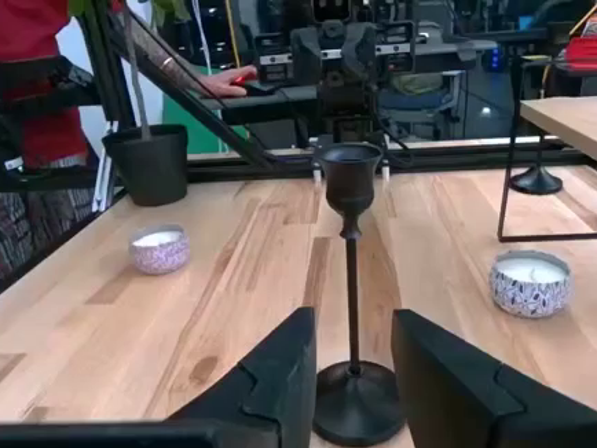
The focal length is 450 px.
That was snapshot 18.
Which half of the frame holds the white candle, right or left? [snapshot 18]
Right.

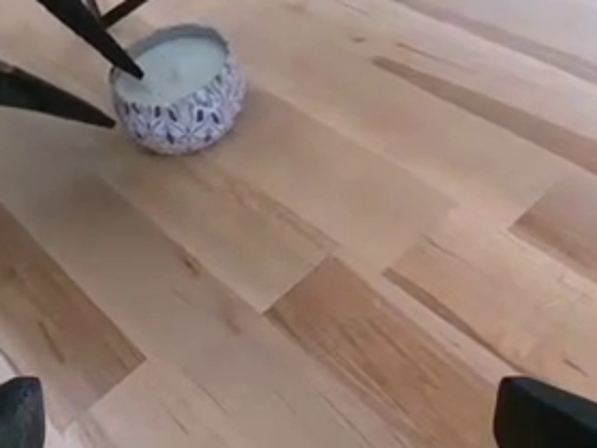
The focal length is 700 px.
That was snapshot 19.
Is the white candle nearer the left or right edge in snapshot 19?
Left.

